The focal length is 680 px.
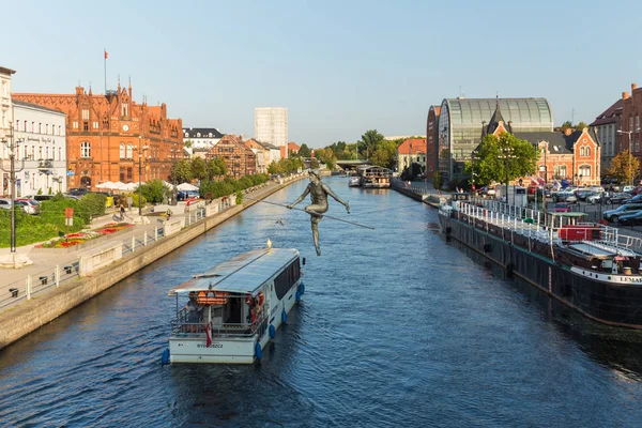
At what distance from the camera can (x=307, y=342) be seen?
91.4ft

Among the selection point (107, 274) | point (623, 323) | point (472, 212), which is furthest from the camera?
point (472, 212)

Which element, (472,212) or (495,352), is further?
(472,212)

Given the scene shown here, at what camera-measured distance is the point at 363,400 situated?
21.8 m

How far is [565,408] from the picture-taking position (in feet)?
69.4

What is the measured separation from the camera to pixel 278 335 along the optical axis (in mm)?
28797

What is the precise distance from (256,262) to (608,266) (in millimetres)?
15549

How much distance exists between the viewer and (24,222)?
158 ft

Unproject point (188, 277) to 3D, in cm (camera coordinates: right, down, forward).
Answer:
(-794, 382, 4109)

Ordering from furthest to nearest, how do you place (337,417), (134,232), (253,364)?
(134,232), (253,364), (337,417)

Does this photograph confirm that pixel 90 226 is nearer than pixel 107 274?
No

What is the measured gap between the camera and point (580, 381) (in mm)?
23469

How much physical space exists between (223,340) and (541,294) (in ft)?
66.4

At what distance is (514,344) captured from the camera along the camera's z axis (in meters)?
27.8

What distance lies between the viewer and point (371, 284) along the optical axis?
1555 inches

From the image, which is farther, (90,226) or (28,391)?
(90,226)

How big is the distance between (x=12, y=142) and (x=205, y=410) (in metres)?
23.7

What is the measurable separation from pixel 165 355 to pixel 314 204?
1229 cm

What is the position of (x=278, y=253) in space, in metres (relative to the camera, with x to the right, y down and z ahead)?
(-2.12, 1.96, 34.38)

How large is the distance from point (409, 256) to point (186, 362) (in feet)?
96.3

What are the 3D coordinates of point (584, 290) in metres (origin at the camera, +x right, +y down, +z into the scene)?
(12.20, 3.54, 31.66)

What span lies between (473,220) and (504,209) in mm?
3679

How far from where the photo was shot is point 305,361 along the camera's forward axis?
2559cm
